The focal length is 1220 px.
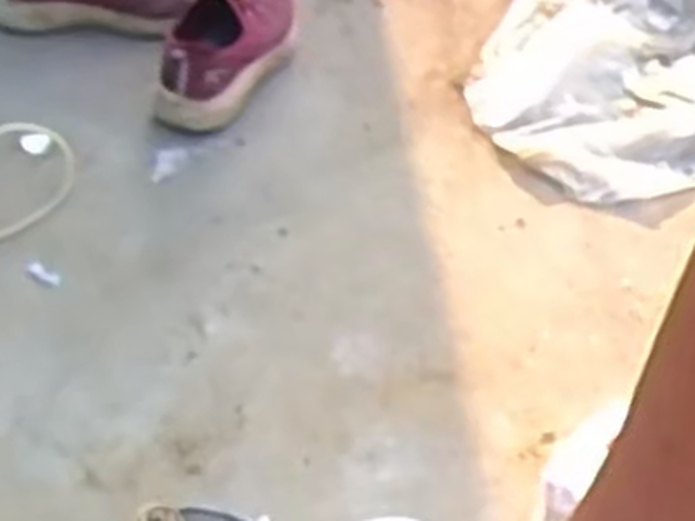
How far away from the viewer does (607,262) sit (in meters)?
1.27

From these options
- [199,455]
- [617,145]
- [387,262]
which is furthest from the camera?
[617,145]

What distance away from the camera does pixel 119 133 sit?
4.500 feet

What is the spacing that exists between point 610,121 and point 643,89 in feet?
0.35

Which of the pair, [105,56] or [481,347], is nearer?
[481,347]

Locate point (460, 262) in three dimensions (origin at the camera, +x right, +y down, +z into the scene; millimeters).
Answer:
(119, 2, 1274)

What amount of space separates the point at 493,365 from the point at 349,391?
0.14 metres

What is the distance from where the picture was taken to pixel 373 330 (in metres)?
1.20

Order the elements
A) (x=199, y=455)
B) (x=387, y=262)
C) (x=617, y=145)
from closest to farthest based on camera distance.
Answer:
(x=199, y=455)
(x=387, y=262)
(x=617, y=145)

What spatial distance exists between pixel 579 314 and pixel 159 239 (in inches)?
17.20

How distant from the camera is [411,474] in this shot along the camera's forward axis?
1100 mm

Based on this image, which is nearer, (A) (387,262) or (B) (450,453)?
(B) (450,453)

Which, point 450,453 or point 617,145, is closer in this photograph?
point 450,453

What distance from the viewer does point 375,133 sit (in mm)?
1403

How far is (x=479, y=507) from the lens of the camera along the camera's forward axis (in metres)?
1.08

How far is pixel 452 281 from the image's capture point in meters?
1.25

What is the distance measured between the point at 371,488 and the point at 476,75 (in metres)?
0.59

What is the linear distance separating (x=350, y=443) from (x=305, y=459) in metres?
0.04

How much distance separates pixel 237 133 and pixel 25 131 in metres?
0.23

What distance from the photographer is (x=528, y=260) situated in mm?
1277

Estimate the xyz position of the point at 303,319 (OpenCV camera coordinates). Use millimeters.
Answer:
(-43, 59, 1215)

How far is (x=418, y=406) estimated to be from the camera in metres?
1.15

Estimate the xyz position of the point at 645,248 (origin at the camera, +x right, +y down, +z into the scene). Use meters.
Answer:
(0.316, -0.013, 1.278)
